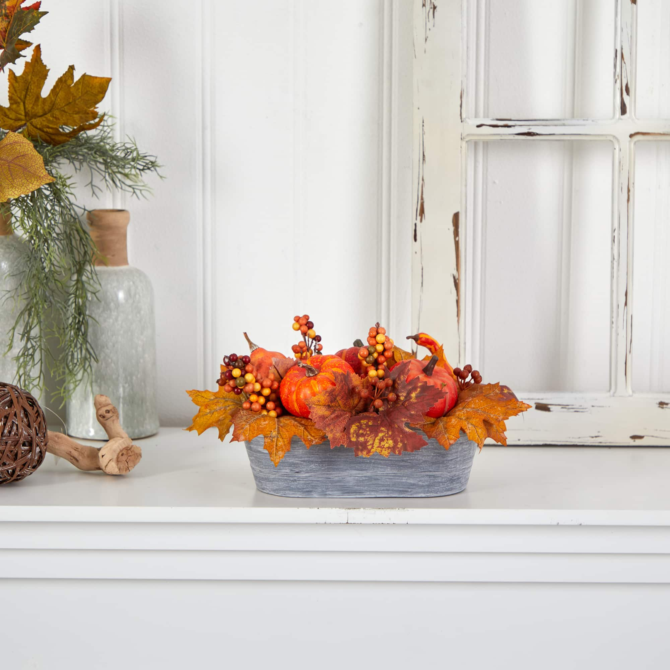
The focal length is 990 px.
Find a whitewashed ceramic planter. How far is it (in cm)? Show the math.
Pixel: (363, 471)
Edges: (252, 471), (469, 469)
Apparent size = sqrt((469 - 252)^2 + (471 - 469)^2) = 217 px
Real size: about 19.6 cm
Distance = focal length * real size / apparent size = 990 * 19.6 / 217 = 89.4 cm
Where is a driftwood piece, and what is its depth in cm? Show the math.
Pixel: (104, 455)
Edges: (47, 445), (138, 447)
Apparent size = sqrt((138 - 47)^2 + (447 - 445)^2) = 91 px
Real size: about 9.0 cm
Distance = focal length * real size / apparent size = 990 * 9.0 / 91 = 97.9 cm
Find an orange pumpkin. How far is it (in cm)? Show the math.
Pixel: (309, 382)
Edges: (282, 404), (339, 356)
Apparent size = sqrt((339 - 282)^2 + (404 - 356)^2) = 75 px
Real size: about 6.6 cm
Distance = focal length * real size / apparent size = 990 * 6.6 / 75 = 87.1 cm
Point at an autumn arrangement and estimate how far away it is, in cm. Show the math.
Pixel: (353, 397)
Edges: (187, 392), (527, 405)
Apparent size = sqrt((527 - 187)^2 + (405 - 392)^2) = 340 px
Real size: about 30.3 cm
Distance = focal length * real size / apparent size = 990 * 30.3 / 340 = 88.2 cm
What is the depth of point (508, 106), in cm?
115.1
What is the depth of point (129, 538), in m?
0.879
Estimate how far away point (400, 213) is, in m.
1.168
